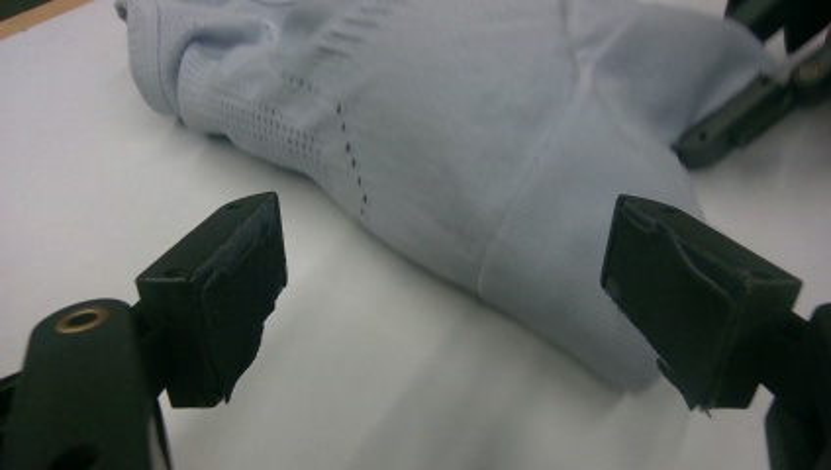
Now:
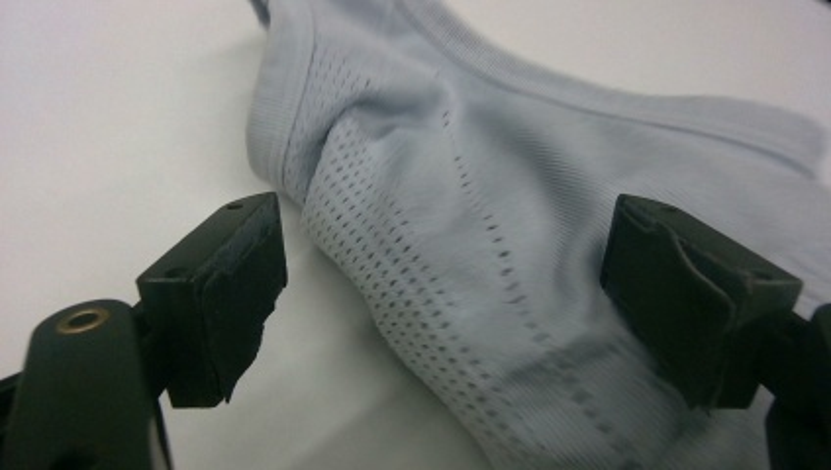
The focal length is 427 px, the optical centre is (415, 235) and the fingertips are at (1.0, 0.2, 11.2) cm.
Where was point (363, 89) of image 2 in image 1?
[193, 27]
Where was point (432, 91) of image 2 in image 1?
[251, 24]
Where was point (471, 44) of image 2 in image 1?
out of view
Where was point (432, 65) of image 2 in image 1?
[253, 10]
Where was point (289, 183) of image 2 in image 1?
[169, 100]
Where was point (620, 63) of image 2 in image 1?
out of view
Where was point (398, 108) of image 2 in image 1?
[228, 40]
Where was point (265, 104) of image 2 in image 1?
[137, 54]
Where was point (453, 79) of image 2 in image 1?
[269, 13]
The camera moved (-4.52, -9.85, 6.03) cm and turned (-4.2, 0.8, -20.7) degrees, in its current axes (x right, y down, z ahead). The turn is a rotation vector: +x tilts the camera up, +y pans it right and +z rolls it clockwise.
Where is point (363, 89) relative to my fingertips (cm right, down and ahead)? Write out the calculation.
Match in image 1: (193, 27)
Lens distortion: small
With the camera's turn undone = (193, 27) rotated by (4.2, -0.8, 20.7) degrees = (274, -85)
Parallax in y = -85 - 89 = -174 px
Pixels from centre = -85 - 235 = -320 px
Depth = (focal length * move down - pixels from centre * move ahead) / parallax = (427 * (-9.85) - (-320) * 6.03) / (-174) = (-4205.95 - (-1929.6)) / (-174) = -2276.35 / (-174) = 13.1 cm
Right of the camera = (x - centre x) * depth / focal length = (363 - 415) * 13.1 / 427 = -1.6 cm
Down from the camera = (y - centre y) * depth / focal length = (89 - 235) * 13.1 / 427 = -4.5 cm
From the fingertips = (right, down, depth) - fingertips = (-1.6, -4.5, 13.1) - (1.0, 0.2, 11.2) = (-2.6, -4.7, 1.9) cm
Would the fingertips close on that exact spot? no
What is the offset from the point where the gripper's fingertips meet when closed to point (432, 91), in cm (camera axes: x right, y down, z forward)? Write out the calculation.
Match in image 1: (251, 24)
Lens distortion: small
With the camera's turn undone = (251, 24) rotated by (4.2, -0.8, 20.7) degrees = (332, -66)
Parallax in y = -66 - 91 = -157 px
Pixels from centre = -66 - 235 = -301 px
Depth = (focal length * move down - pixels from centre * move ahead) / parallax = (427 * (-9.85) - (-301) * 6.03) / (-157) = (-4205.95 - (-1815.03)) / (-157) = -2390.92 / (-157) = 15.2 cm
Right of the camera = (x - centre x) * depth / focal length = (432 - 415) * 15.2 / 427 = 0.6 cm
Down from the camera = (y - centre y) * depth / focal length = (91 - 235) * 15.2 / 427 = -5.1 cm
From the fingertips = (right, down, depth) - fingertips = (0.6, -5.1, 15.2) - (1.0, 0.2, 11.2) = (-0.4, -5.3, 4.0) cm
Would the fingertips close on that exact spot? no
